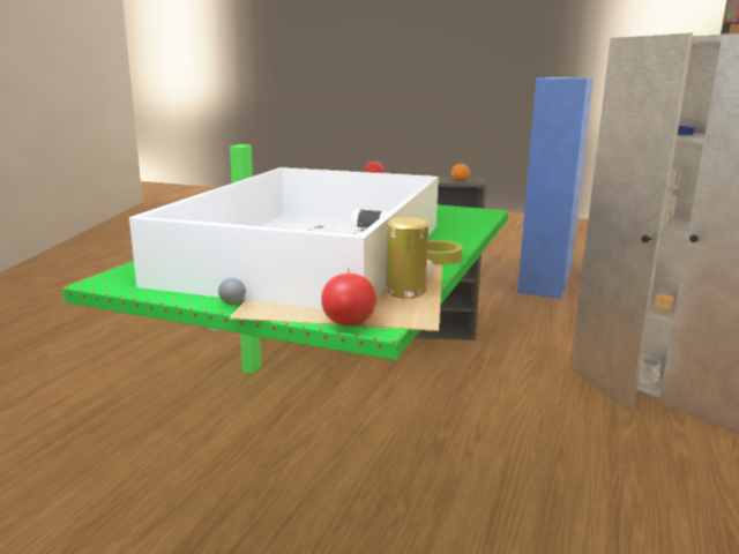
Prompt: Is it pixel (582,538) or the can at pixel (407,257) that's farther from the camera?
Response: Pixel (582,538) is further.

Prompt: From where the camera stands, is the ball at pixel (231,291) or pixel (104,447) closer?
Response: The nearer one is the ball at pixel (231,291).

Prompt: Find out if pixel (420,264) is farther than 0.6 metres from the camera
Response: yes

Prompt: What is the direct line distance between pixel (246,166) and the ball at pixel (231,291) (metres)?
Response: They're about 1.42 metres apart.

